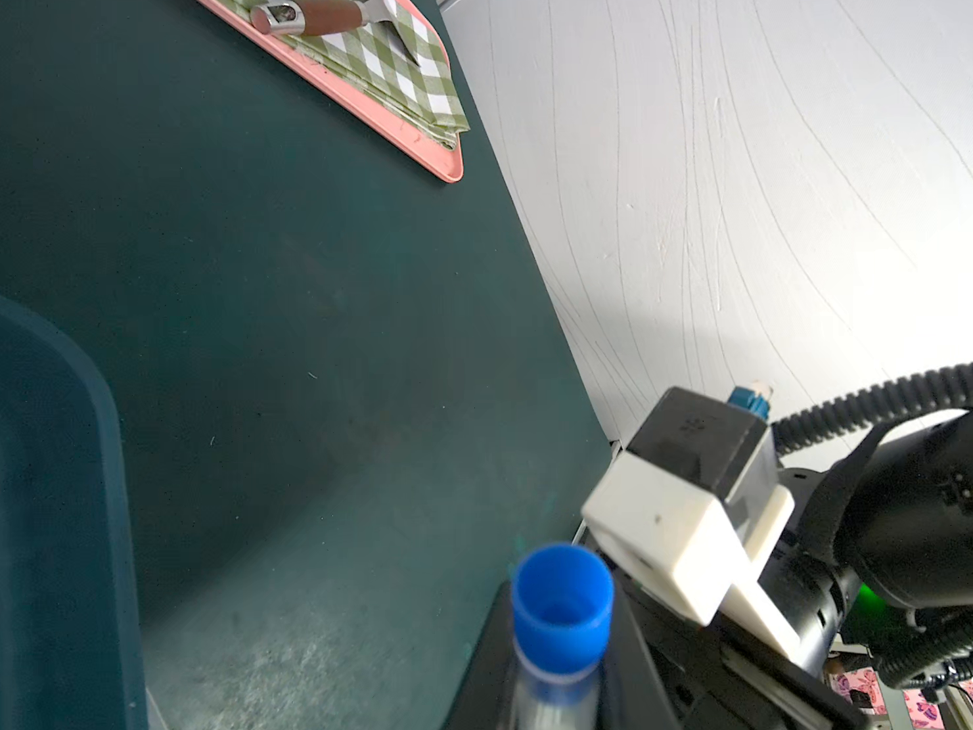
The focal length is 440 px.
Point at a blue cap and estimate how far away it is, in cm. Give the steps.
Location: (560, 591)
Endpoints: (513, 609), (611, 609)
Span in pixels = 611 - 513 = 98 px
Actual span ≈ 1.5 cm
Distance = focal length * actual span / span in pixels = 440 * 1.5 / 98 = 6.7 cm
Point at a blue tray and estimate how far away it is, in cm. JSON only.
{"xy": [35, 660], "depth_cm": 16.1}
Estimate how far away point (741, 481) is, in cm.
10.9
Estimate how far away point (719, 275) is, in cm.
62.4
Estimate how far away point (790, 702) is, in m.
0.136
